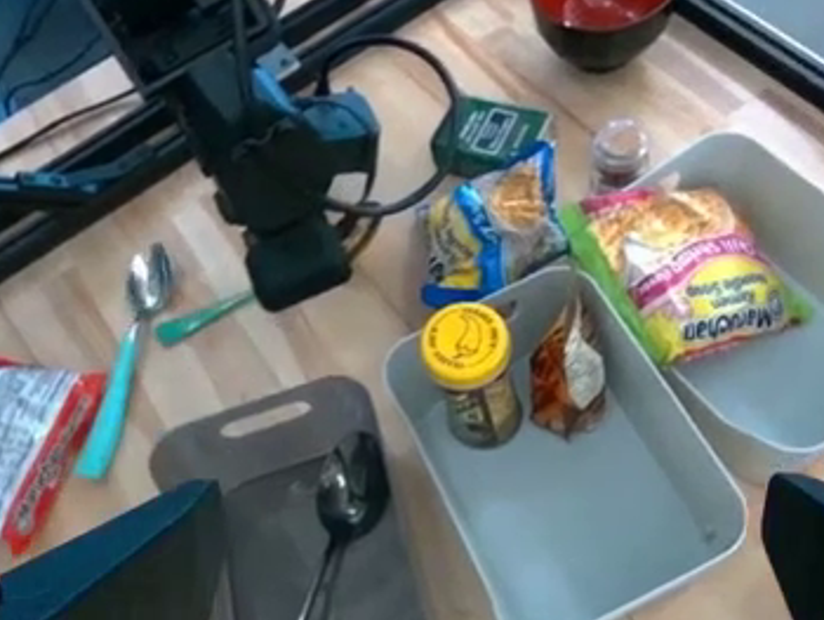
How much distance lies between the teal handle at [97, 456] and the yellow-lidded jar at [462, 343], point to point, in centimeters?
29.8 centimeters.
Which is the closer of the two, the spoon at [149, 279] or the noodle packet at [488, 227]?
The noodle packet.
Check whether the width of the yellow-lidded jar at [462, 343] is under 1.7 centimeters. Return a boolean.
False
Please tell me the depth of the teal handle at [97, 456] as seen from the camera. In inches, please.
21.6 inches.
